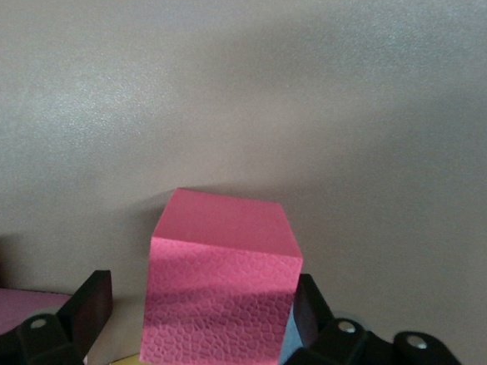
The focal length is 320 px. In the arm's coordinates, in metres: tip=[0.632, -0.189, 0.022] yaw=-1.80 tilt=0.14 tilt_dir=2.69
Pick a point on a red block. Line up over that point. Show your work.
Red block: pixel (221, 290)
Going straight down, the gripper lands at: (202, 290)
Gap right in the image ≈ 0.010 m
Gap up in the image ≈ 0.022 m
Image right, in the arm's axes = (cos(yaw), sin(yaw)) = (cos(-1.80), sin(-1.80)) = (-0.227, -0.974)
Image up, in the arm's axes = (-sin(yaw), cos(yaw)) = (0.974, -0.227)
Move = gap right · image right + gap up · image up = 0.010 · (-0.227, -0.974) + 0.022 · (0.974, -0.227) = (0.019, -0.015) m
New position = tip + move = (0.632, -0.189) + (0.019, -0.015) = (0.651, -0.204) m
Distance to move = √(0.019² + (-0.015)²) = 0.024 m
Lined up before moving (within 0.02 m)? 0.024 ≥ 0.02, so no
